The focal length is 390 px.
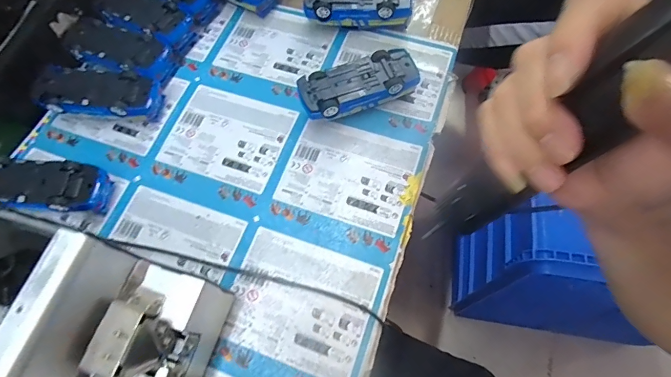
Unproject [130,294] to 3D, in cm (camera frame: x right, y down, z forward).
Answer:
(-15.1, 7.8, 28.5)

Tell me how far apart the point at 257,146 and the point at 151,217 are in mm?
134

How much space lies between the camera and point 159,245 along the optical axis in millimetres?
395

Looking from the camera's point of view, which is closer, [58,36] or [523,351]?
[58,36]

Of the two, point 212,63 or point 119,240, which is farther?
point 212,63

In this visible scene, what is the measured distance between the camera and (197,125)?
44.9 centimetres

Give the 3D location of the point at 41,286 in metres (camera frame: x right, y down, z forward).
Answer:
(-0.178, 0.060, 0.236)

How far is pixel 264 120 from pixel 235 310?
21.0 cm

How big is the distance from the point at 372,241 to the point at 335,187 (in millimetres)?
68

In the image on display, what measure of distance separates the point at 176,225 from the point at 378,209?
8.28 inches

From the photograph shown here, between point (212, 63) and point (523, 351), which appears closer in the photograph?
point (212, 63)

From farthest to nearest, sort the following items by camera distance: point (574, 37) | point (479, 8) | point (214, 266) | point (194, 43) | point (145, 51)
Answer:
point (479, 8), point (194, 43), point (145, 51), point (214, 266), point (574, 37)

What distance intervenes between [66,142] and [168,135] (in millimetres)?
122

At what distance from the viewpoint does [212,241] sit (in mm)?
394

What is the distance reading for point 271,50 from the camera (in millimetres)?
489

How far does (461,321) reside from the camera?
104.0 centimetres

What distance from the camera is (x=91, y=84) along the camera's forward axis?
0.432 metres

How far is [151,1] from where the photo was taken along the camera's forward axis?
1.573 ft

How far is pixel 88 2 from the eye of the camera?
0.487m

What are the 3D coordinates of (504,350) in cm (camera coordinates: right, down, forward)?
(44.4, 42.5, 101.7)

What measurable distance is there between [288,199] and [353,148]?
0.299 feet

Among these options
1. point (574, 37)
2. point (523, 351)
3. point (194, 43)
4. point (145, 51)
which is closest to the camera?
point (574, 37)

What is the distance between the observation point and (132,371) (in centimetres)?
26.2
